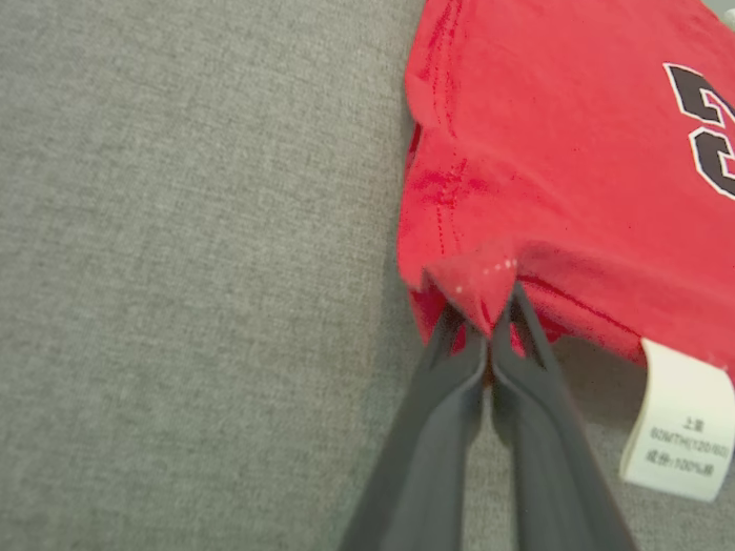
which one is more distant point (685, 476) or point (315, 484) point (315, 484)
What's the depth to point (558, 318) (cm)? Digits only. 12.1
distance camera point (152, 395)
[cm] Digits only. 12.0
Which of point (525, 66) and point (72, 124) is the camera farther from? point (525, 66)
